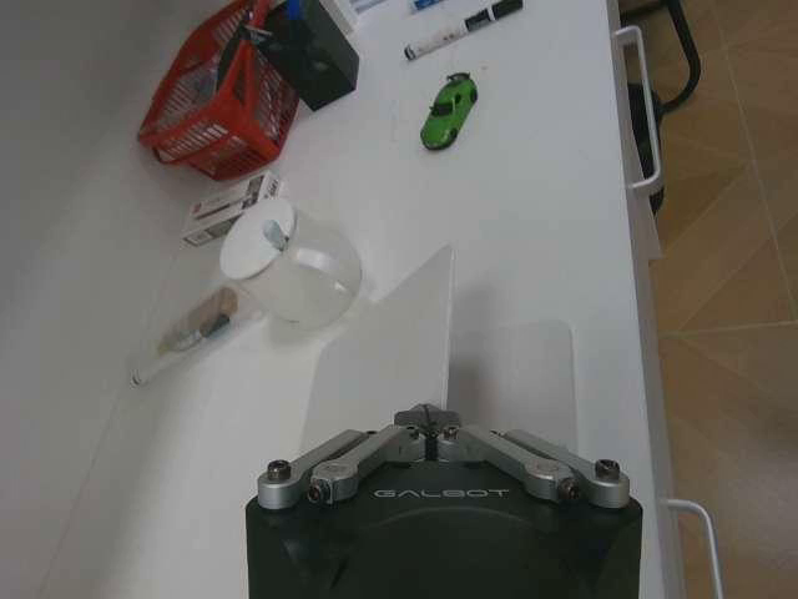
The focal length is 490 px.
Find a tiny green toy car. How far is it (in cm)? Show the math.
Pixel: (453, 105)
Edge pixels: (429, 149), (468, 75)
Size in pixels = sqrt((468 - 429)^2 + (149 - 75)^2) = 84 px
Physical size: about 8.7 cm
Distance = focal length * physical size / size in pixels = 490 * 8.7 / 84 = 50.8 cm
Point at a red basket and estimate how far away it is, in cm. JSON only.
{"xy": [228, 131], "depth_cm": 59.7}
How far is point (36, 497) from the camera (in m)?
0.510
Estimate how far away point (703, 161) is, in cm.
119.8
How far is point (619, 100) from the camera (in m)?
0.408
